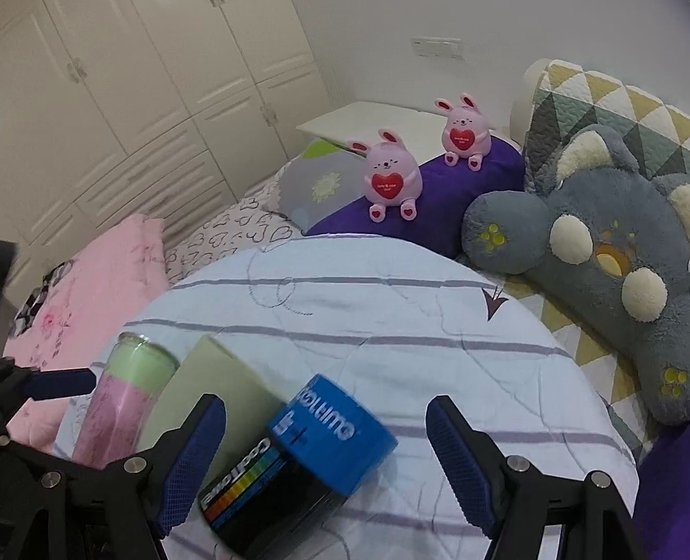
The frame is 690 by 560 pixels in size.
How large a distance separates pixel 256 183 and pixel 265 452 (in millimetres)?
1889

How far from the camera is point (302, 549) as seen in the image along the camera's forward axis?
0.146 meters

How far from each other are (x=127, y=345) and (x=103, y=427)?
0.250 feet

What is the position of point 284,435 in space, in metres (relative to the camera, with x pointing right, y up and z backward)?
(-0.030, -0.078, -0.147)

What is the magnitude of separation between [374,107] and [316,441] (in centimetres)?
157.0

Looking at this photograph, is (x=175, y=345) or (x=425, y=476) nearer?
(x=425, y=476)

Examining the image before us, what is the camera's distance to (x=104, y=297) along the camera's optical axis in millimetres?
775

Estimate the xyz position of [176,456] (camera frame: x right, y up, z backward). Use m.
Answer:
(-0.046, -0.048, -0.070)

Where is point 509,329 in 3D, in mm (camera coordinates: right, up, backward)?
(125, -34, -219)

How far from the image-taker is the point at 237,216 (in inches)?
52.63

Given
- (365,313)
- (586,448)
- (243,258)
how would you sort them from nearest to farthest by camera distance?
(586,448)
(365,313)
(243,258)

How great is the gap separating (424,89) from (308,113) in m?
0.863

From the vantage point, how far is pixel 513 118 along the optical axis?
0.668 m

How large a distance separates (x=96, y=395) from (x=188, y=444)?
0.202 m

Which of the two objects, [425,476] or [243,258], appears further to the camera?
[243,258]

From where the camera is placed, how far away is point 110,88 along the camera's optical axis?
1.081 metres

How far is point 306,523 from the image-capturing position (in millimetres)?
126

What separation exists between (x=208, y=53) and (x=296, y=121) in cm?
68.3

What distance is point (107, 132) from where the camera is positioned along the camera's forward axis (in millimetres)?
1195

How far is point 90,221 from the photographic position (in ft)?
4.447

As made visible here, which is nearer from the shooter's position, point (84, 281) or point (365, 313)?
point (365, 313)

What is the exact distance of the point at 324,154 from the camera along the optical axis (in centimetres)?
114.7

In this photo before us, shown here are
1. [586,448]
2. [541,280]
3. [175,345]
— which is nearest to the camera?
[586,448]
